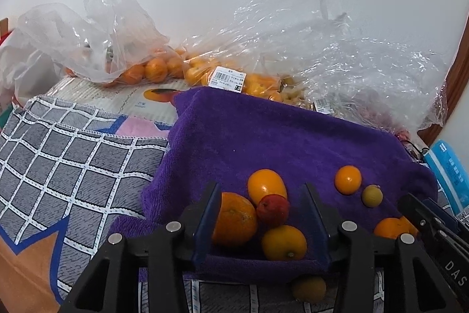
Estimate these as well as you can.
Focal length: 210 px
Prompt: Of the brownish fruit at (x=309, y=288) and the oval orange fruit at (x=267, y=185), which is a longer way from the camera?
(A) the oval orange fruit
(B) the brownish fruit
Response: A

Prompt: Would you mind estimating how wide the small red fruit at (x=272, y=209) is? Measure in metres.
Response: 0.024 m

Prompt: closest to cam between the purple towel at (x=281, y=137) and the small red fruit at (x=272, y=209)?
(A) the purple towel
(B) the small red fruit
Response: B

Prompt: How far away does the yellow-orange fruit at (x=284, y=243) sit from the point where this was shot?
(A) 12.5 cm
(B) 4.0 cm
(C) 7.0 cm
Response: A

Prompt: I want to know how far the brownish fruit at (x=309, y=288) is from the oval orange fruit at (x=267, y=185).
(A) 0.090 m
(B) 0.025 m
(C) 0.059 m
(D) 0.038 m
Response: A

